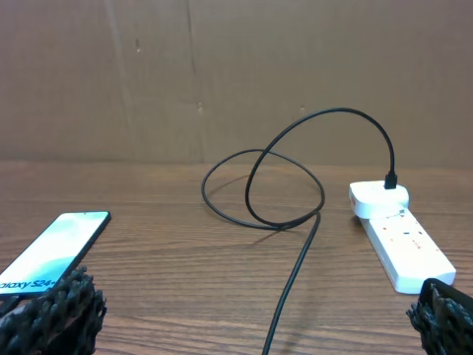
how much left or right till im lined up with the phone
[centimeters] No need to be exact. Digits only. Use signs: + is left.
26
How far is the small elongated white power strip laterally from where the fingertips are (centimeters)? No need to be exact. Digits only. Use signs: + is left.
-16
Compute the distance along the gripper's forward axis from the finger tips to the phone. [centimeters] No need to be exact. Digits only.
24
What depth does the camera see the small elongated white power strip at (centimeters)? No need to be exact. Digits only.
33
